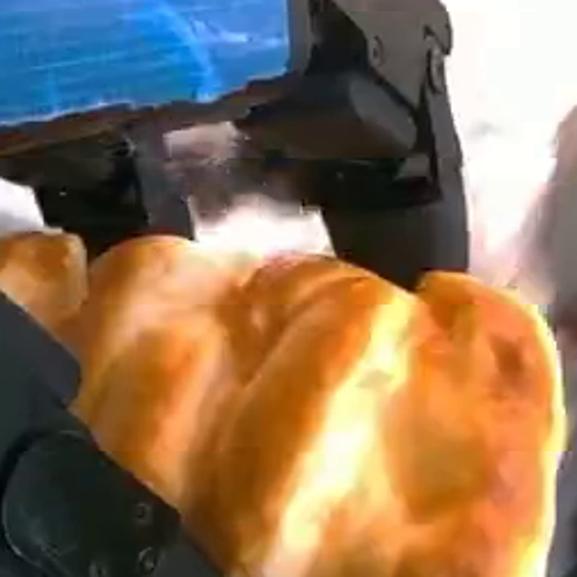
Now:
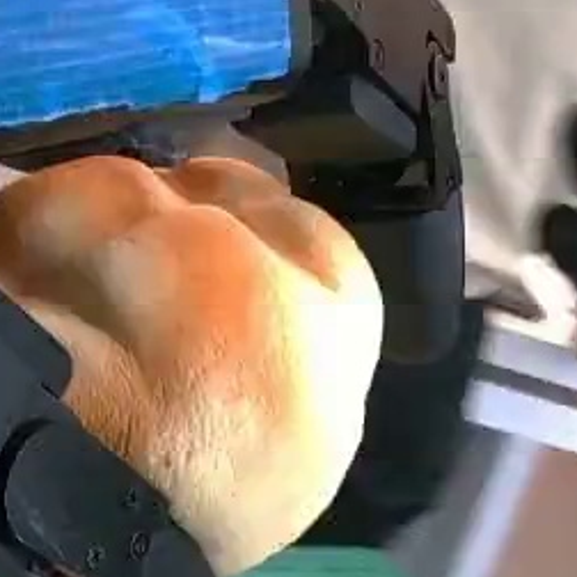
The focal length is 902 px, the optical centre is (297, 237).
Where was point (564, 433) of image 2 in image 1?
out of view
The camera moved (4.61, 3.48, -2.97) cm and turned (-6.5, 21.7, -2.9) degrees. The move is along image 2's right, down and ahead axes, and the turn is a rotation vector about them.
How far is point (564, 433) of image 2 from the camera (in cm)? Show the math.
In image 1: out of view, so can't triangulate
Depth ≈ 120.4 cm
